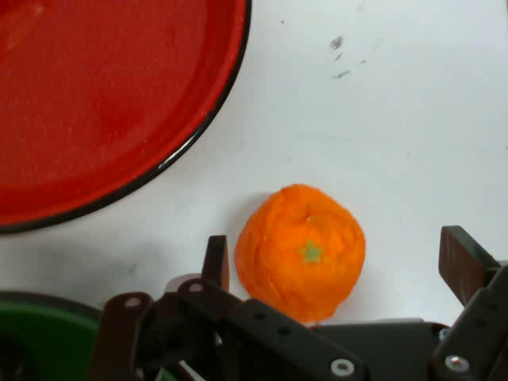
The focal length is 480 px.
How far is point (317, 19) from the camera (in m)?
0.28
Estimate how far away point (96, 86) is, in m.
0.26
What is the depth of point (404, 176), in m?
0.26
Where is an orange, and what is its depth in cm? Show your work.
Position in the image: (301, 250)
Edge pixels: (246, 223), (357, 280)
Size in the image = √((357 − 246)² + (280 − 223)²) = 125 px
Physical size ≈ 5.5 cm
Distance from the camera = focal length × physical size ÷ size in the image = 480 × 5.5 ÷ 125 = 21.1 cm
